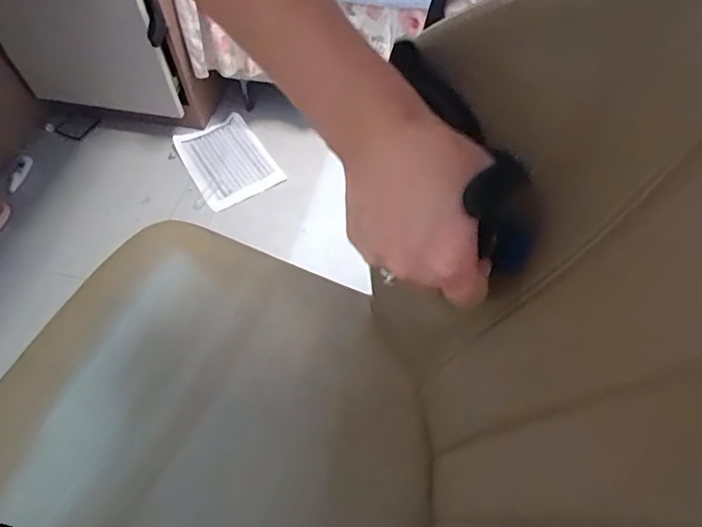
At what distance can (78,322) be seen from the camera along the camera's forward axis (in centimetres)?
51.6

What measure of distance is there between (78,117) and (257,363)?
1172 mm

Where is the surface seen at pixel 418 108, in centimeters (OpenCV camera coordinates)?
(3.2, -7.4, 22.7)

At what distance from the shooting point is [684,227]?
0.186 m

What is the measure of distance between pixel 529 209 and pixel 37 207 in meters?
1.333

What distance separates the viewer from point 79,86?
101.8 centimetres

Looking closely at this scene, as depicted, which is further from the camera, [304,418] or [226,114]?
[226,114]

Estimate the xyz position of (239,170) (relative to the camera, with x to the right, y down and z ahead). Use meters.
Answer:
(-0.294, -0.244, 1.209)

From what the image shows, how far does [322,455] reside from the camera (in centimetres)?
44.4

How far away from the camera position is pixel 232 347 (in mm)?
458

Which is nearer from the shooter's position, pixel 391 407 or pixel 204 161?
pixel 391 407

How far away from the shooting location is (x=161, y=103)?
1.271m

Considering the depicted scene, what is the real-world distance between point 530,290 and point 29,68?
40.10 inches

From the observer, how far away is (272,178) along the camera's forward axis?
3.921 ft

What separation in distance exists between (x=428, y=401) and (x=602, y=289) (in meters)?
0.225

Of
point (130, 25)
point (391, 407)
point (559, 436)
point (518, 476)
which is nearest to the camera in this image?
point (559, 436)

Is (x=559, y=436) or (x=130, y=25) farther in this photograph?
(x=130, y=25)

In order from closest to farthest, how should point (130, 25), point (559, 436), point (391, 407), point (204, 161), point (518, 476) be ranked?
point (559, 436), point (518, 476), point (391, 407), point (130, 25), point (204, 161)

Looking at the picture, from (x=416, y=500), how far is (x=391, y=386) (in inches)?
3.85

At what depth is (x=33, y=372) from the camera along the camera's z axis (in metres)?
0.486

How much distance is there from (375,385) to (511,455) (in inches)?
7.38

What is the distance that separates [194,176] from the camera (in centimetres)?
119.7

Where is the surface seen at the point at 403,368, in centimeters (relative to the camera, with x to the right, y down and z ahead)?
(4.8, 9.9, 44.6)
